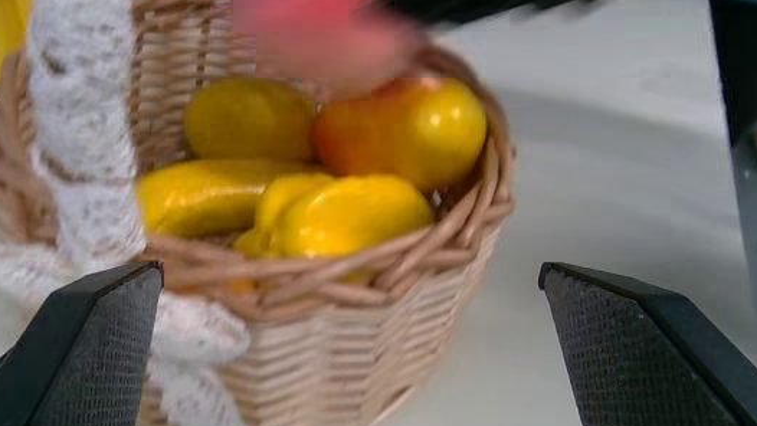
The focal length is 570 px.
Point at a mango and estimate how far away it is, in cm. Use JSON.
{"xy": [416, 133], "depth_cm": 20.7}
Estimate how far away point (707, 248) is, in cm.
32.1
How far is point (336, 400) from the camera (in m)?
0.20
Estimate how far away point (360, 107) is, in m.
0.23
